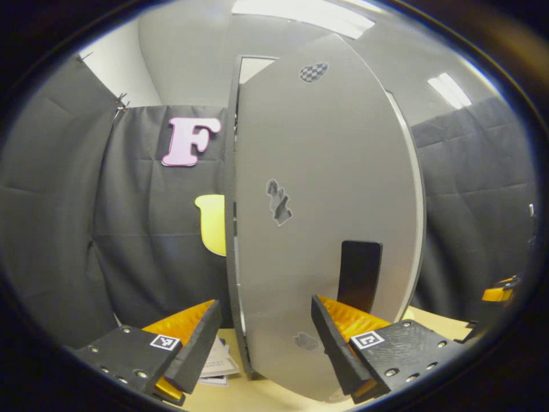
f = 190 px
Q1. Give me the depth of the point at (167, 125).
(a) 154.4 cm
(b) 318.4 cm
(c) 74.8 cm
(d) 36.3 cm
A1. (c)

Q2. How far does the point at (246, 149) sit from the point at (242, 260)?
(a) 34.0 cm
(b) 13.1 cm
(c) 21.1 cm
A2. (c)

Q3. By what amount is the point at (140, 198) deeper than the point at (242, 168)?
(a) 68.5 cm
(b) 35.4 cm
A3. (b)

Q4. Pick the nearer of the point at (246, 149) and the point at (201, 118).
(a) the point at (201, 118)
(b) the point at (246, 149)
A4. (b)

Q5. In terms of distance from the camera, by what margin does the point at (158, 223) exceed the point at (242, 260)?
(a) 37.6 cm
(b) 17.7 cm
A5. (a)

